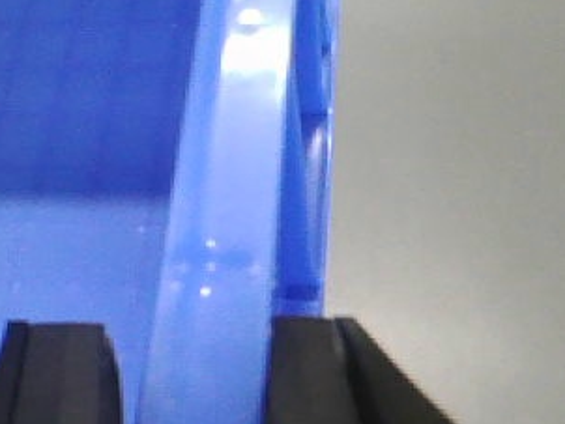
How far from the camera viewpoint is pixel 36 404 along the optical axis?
9.6cm

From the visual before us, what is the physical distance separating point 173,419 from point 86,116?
25.3cm

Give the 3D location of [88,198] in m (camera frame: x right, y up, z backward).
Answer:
(-0.070, 0.004, -0.330)

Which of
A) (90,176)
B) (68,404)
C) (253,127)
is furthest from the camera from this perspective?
(90,176)

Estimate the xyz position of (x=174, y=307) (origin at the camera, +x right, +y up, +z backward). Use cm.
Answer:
(-1.3, -1.2, -11.3)

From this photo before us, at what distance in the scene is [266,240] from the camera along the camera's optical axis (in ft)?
0.394

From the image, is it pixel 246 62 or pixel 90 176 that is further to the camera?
pixel 90 176

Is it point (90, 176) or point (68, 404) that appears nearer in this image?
point (68, 404)

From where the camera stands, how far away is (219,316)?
10.6 centimetres

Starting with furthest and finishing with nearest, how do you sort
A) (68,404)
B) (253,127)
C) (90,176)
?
(90,176), (253,127), (68,404)

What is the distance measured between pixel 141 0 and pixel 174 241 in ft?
0.842

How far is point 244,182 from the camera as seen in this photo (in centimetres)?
11.9

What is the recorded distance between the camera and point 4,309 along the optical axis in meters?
0.299

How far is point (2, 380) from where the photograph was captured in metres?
0.099

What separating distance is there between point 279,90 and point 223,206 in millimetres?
23

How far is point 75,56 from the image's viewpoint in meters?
0.364

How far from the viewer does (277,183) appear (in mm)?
127

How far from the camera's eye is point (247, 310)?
0.108 m

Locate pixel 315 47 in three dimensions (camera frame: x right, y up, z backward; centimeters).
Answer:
(0.8, 4.2, -23.6)

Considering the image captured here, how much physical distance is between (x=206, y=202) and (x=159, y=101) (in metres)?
0.230

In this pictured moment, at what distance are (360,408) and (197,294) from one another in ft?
0.072
